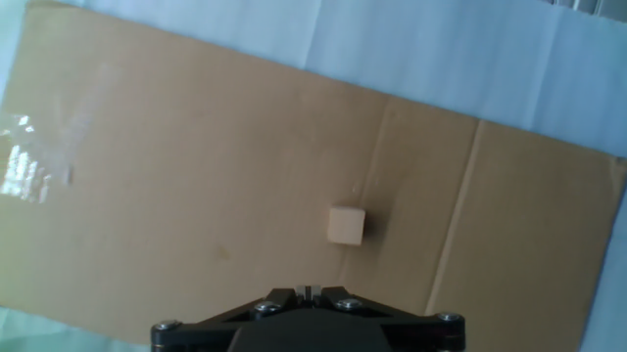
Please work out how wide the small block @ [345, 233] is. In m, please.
0.030 m.
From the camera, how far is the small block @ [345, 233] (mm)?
389 mm.
